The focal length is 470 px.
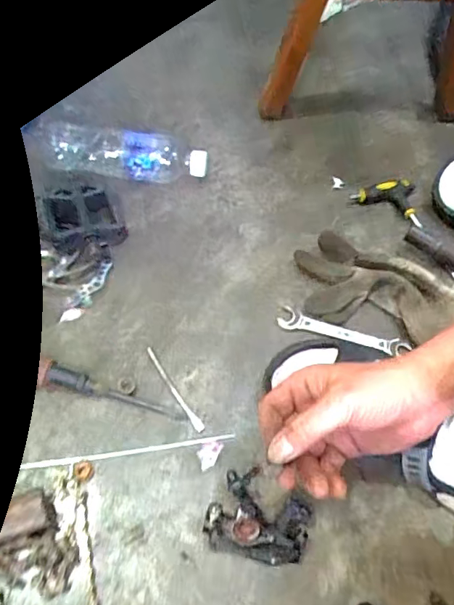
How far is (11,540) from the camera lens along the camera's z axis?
388 millimetres

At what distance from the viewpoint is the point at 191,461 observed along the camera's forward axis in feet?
1.468

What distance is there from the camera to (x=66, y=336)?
51.4 cm

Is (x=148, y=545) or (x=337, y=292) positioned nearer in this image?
(x=148, y=545)

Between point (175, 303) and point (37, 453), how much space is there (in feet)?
0.691

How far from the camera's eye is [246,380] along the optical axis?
1.619 feet

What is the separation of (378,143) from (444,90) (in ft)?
0.385

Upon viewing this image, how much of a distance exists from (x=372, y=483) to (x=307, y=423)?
0.165 meters

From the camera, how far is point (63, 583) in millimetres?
381

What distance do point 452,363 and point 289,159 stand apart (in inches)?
17.31

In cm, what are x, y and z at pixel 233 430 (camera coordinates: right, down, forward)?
(0.7, 12.8, 46.6)

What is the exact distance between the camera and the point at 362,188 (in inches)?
24.94

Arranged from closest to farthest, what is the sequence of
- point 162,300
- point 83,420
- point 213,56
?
1. point 83,420
2. point 162,300
3. point 213,56

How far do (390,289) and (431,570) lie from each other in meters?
0.281

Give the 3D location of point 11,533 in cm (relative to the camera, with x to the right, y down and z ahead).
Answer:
(-17.8, 19.0, 38.5)

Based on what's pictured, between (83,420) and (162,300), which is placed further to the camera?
(162,300)

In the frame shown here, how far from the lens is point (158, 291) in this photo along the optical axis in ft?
1.790

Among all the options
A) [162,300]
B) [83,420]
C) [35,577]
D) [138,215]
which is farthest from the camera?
[138,215]

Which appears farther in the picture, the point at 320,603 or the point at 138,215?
the point at 138,215

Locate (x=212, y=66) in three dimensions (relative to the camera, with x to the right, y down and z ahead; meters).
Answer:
(-0.028, -0.450, 0.891)

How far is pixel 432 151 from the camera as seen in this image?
0.808 meters

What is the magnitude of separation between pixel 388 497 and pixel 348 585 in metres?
0.086

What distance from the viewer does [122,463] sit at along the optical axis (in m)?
0.444
